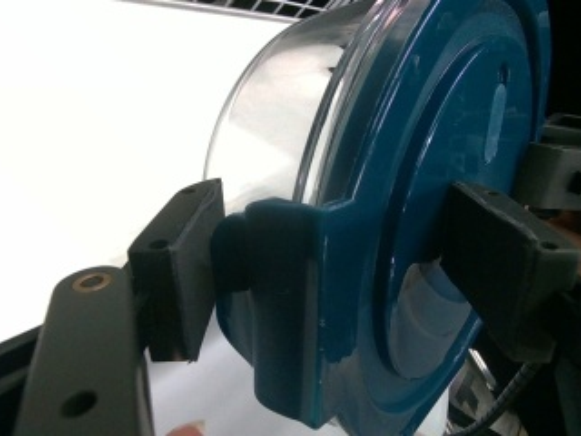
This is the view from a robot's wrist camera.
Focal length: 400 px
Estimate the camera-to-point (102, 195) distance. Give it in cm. About 35.0 centimetres.
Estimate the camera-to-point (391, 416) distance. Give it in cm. About 12.6 centimetres.
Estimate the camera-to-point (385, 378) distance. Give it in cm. About 11.6 centimetres.
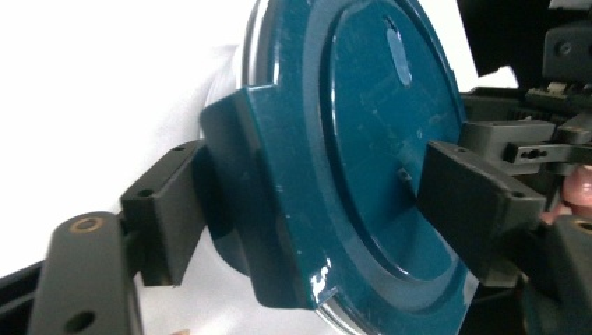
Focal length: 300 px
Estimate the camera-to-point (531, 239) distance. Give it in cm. About 6.4 centimetres.
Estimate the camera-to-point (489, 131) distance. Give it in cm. About 12.4 centimetres.
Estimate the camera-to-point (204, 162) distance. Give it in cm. About 8.1 centimetres.
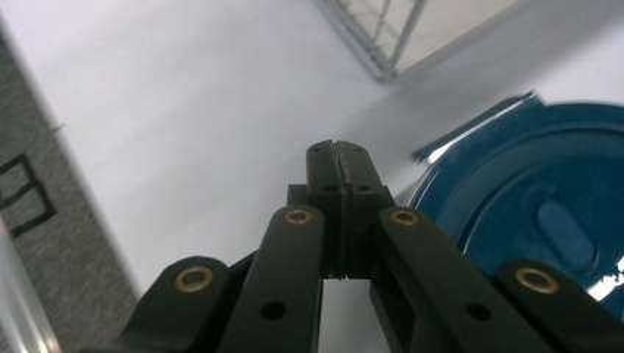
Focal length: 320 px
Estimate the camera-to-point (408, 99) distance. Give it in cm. About 18.6 centimetres.
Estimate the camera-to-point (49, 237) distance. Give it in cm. About 83.8 centimetres.
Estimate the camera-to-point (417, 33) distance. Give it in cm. About 18.1 centimetres.
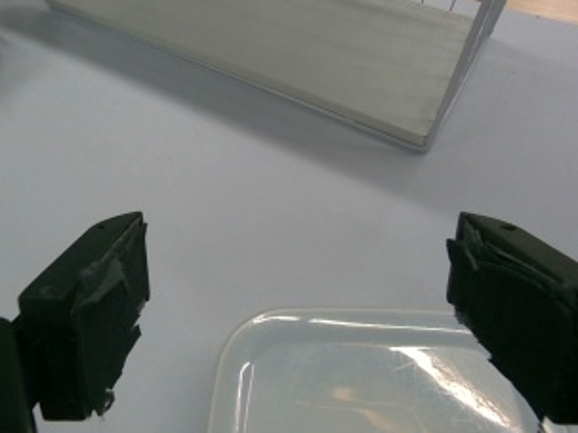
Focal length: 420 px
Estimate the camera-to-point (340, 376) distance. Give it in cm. About 21.5 centimetres.
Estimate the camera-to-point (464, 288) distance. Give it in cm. About 9.2 centimetres.
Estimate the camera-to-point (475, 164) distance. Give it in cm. About 29.7 centimetres.
